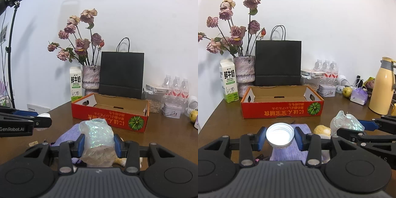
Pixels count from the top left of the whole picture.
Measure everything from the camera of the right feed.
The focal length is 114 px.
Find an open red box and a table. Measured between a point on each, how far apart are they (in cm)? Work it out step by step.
Open red box: at (281, 109), depth: about 43.2 cm
Table: at (223, 118), depth: about 43.2 cm
Offset in the image plane: about 24.7 cm
Depth offset = 43.2 - 43.2 = 0.0 cm
Distance = sqrt(offset in the image plane^2 + depth offset^2) = sqrt(24.7^2 + 0.0^2) = 24.7 cm
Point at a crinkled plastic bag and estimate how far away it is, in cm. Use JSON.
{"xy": [345, 120], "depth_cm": 16.1}
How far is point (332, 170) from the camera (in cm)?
4.9
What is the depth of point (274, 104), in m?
0.420
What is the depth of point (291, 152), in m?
0.214
